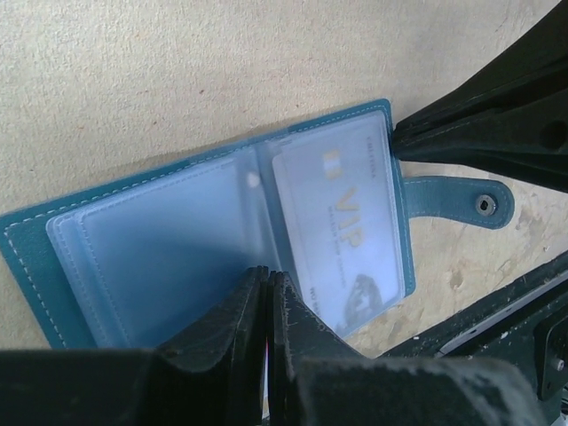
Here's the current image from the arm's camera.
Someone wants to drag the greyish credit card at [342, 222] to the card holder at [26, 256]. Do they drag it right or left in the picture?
left

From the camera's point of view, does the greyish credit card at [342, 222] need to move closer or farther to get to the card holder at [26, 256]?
closer

